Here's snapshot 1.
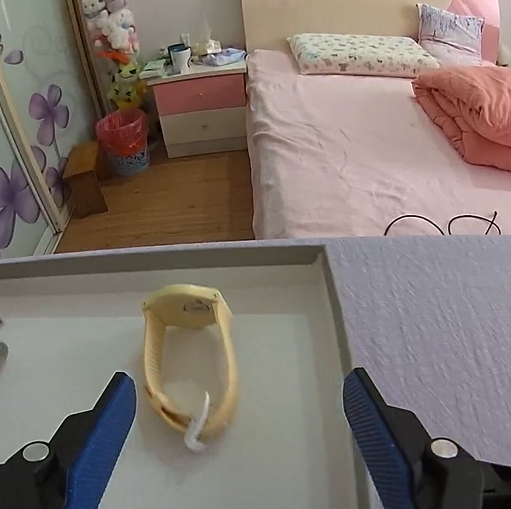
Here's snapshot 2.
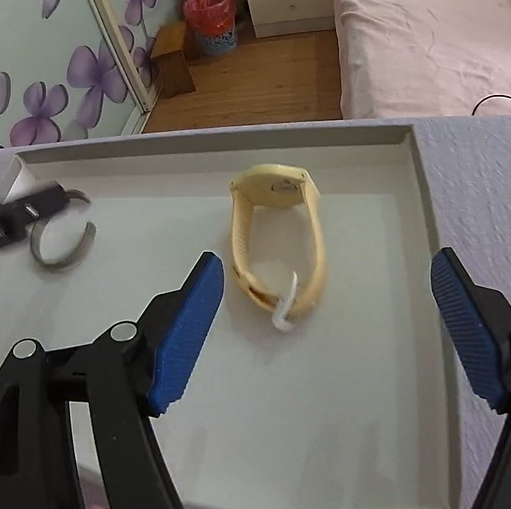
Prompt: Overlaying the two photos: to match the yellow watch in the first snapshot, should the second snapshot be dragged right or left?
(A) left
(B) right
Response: (A)

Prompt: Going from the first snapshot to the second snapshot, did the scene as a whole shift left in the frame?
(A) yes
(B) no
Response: (B)

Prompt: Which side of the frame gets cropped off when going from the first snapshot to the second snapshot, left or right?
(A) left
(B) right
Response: (B)

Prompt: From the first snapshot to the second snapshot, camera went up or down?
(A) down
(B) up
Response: (A)

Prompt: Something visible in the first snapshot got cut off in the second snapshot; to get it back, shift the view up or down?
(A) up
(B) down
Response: (A)

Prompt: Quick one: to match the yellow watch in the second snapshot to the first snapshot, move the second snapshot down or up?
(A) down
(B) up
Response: (A)

